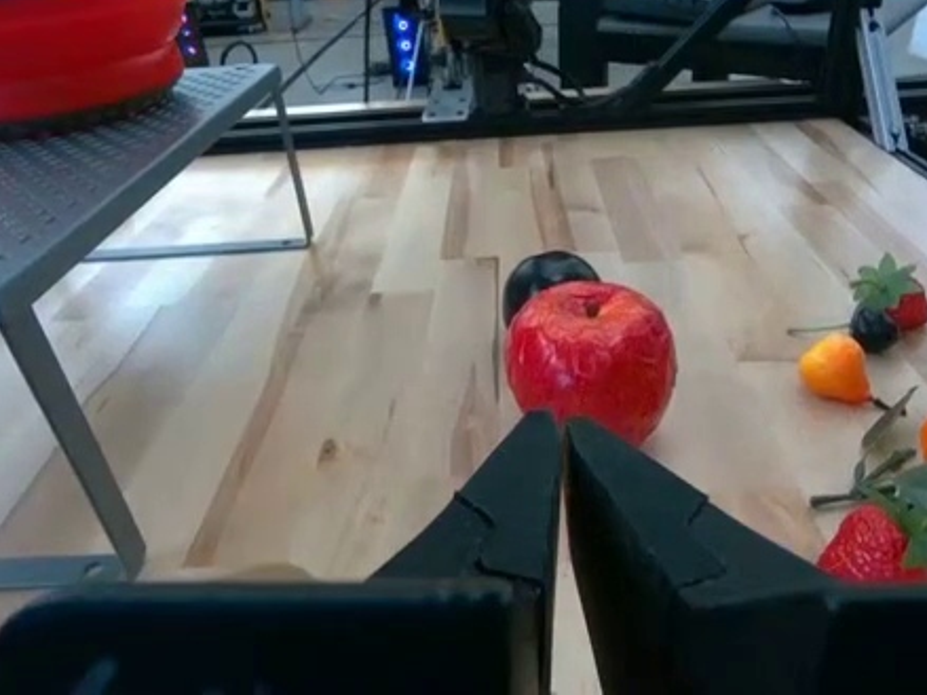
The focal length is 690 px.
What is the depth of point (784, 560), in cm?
6.2
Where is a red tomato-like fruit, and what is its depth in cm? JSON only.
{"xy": [590, 355], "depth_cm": 29.0}
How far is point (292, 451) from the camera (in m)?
0.366
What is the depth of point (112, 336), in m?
0.468
